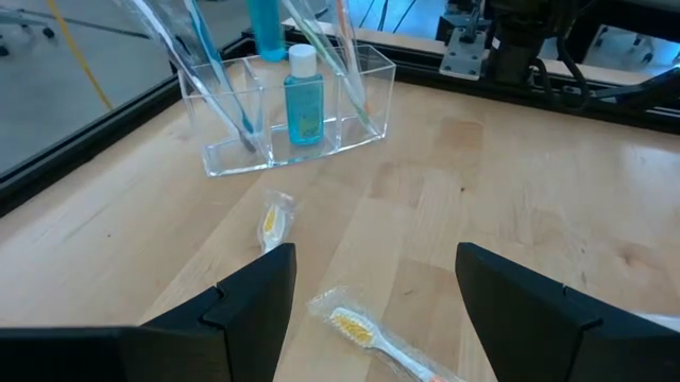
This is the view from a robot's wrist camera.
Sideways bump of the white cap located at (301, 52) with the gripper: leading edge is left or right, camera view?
left
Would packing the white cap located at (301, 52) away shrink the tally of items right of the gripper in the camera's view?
no
